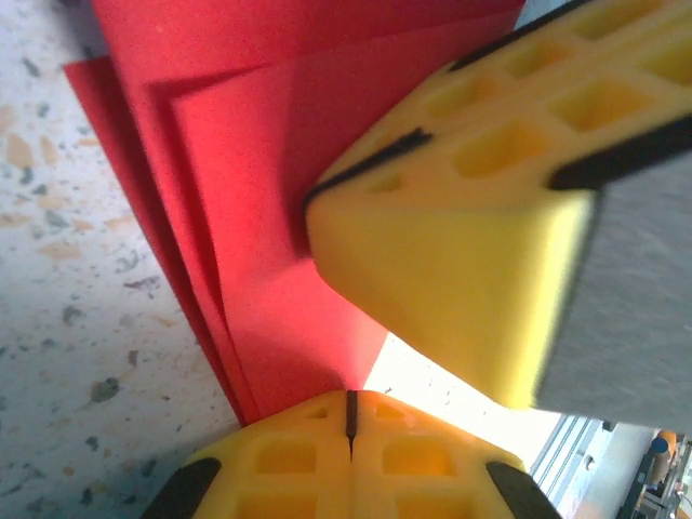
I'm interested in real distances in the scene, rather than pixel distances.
### The spot at (268, 149) is how far from the spot at (343, 98)?
Estimated: 1.6 centimeters.

### how far between the spot at (30, 295) and the spot at (427, 104)
Estimated: 6.3 centimeters.

### what depth is the spot at (427, 104) at
Estimated at 7.0 centimeters.

### Give me the direct distance from the spot at (361, 278) to the spot at (298, 283).
1.5 centimeters

### how far away is the spot at (425, 347) from the camera in this shot
The depth is 6.2 centimeters.

### Depth-wise, which is further back, the spot at (298, 283) or the spot at (30, 295)?
The spot at (298, 283).

### How far away from the viewer does the spot at (361, 278) sit?
Close to 6.3 centimeters.

